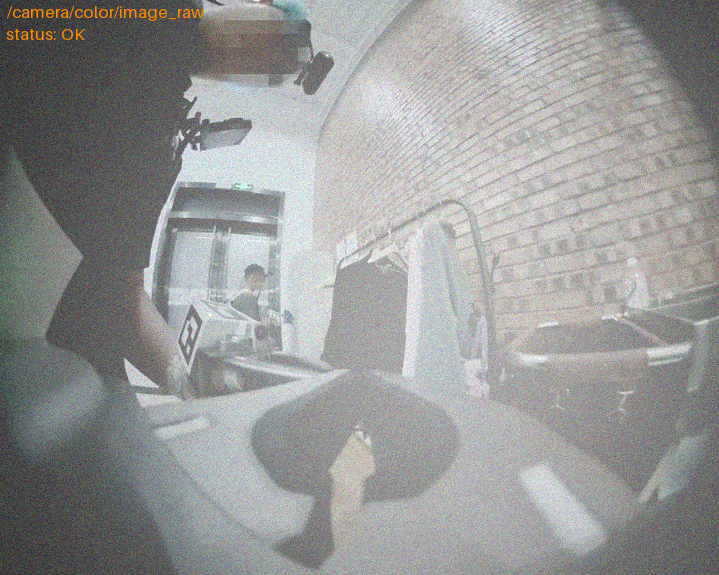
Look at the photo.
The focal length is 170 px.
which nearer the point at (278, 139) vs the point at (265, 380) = The point at (265, 380).
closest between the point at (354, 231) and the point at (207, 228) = The point at (354, 231).
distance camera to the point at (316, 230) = 2.6 m.
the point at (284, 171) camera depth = 2.7 m.
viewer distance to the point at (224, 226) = 2.3 m.
